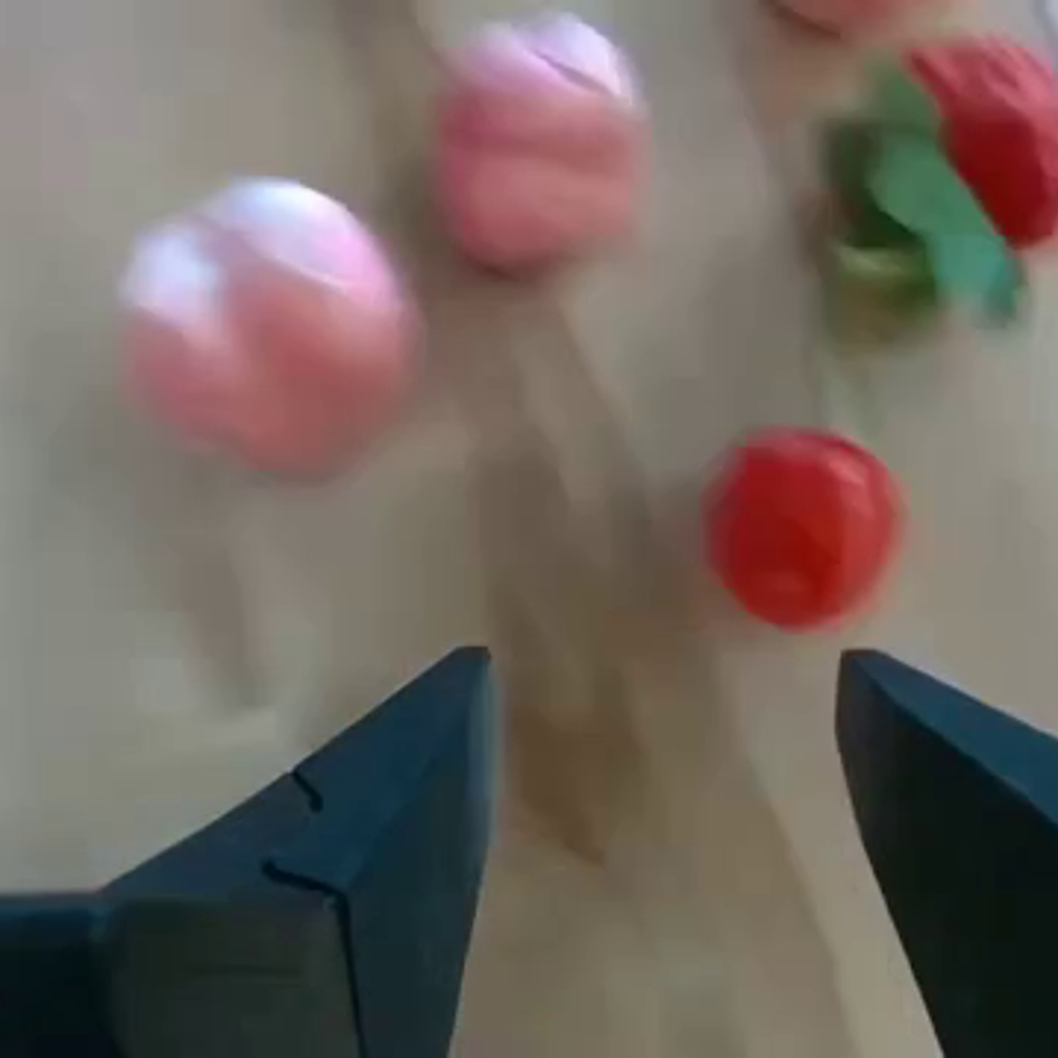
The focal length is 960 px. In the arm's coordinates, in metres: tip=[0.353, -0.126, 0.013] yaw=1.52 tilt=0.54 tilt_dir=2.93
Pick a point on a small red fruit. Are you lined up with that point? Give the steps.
Small red fruit: at (800, 527)
Where the gripper would land: (663, 687)
Error right in the image ≈ 0.014 m
Error up in the image ≈ 0.019 m
Image right, in the arm's axes = (cos(yaw), sin(yaw)) = (cos(1.52), sin(1.52)) = (0.051, 0.999)
Image up, in the arm's axes = (-sin(yaw), cos(yaw)) = (-0.999, 0.051)
Move = error right * image right + error up * image up = 0.014 * (0.051, 0.999) + 0.019 * (-0.999, 0.051) = (-0.018, 0.015) m
Goal = tip + move = (0.353, -0.126) + (-0.018, 0.015) = (0.335, -0.111) m
Length of the move = sqrt((-0.018)^2 + 0.015^2) = 0.023 m
Lined up (within 0.02 m)? 0.023 >= 0.02, so no
